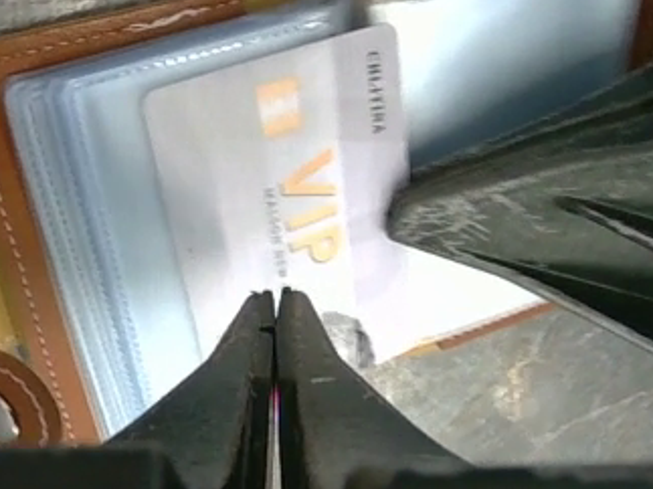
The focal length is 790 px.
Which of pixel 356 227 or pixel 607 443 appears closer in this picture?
pixel 356 227

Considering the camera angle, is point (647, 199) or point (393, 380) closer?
point (647, 199)

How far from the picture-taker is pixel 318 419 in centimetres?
8.8

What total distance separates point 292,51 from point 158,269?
50 millimetres

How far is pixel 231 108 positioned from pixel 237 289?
0.040 m

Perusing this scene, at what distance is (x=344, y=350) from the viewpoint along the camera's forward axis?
19.2 cm

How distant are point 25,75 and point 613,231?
0.122 meters

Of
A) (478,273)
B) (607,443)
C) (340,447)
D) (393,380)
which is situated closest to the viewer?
(340,447)

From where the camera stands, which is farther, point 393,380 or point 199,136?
point 393,380

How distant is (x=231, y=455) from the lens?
0.075 meters

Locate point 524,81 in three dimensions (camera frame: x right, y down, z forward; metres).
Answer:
(0.046, -0.038, 0.185)

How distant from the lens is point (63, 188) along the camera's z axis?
0.467ft

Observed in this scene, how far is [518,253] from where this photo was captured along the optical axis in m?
0.179

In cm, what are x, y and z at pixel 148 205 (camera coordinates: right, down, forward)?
(-3.4, -0.8, 14.9)

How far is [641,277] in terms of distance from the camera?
0.182 meters

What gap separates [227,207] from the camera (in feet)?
0.516

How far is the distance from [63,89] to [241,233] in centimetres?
4.7

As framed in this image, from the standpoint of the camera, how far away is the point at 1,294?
15.1cm

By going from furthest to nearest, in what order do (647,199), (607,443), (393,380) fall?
(607,443)
(393,380)
(647,199)

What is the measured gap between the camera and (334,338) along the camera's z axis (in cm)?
18.8

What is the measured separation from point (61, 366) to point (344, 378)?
8.2 centimetres

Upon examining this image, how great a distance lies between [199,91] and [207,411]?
0.072 meters

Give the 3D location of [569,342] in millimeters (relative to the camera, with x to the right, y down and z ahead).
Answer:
(81, 33, 272)
